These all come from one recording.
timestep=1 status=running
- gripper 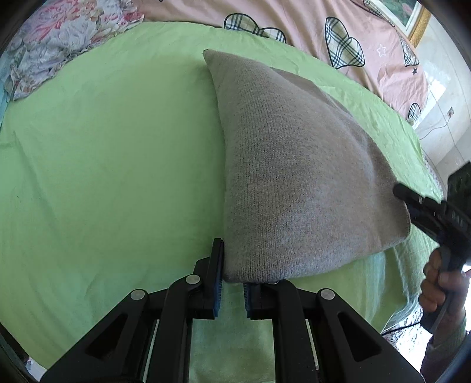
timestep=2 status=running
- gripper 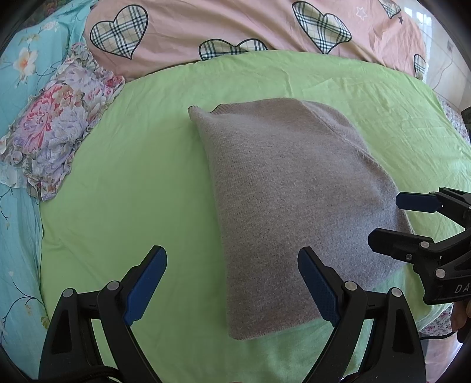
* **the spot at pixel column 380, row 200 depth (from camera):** 6 inches.
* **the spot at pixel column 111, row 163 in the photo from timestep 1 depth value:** 5 inches.
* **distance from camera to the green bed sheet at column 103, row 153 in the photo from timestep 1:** 5 inches.
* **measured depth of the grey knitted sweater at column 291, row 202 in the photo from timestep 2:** 6 inches.
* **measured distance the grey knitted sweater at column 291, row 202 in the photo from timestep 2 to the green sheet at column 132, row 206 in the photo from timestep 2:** 8 inches.
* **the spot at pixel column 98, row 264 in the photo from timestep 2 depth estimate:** 7 inches.
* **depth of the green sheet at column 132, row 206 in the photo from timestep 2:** 9 inches.
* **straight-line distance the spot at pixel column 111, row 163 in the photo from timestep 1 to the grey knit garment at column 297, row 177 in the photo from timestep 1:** 6 inches.
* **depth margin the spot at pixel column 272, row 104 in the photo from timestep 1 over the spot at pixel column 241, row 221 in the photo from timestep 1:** 1 inch.
